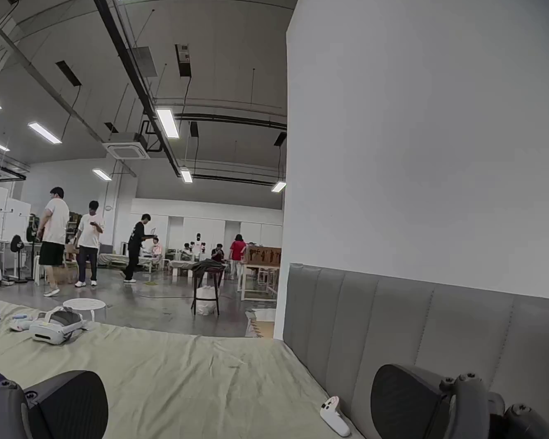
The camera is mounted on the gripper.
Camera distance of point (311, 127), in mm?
1197 millimeters
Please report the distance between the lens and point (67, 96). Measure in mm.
4224 millimeters
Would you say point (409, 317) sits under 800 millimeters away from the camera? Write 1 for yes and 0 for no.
1
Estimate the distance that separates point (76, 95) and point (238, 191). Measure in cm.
589.6 centimeters
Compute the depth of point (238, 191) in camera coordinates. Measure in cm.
752.4 centimeters
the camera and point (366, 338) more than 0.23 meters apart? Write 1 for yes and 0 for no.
1
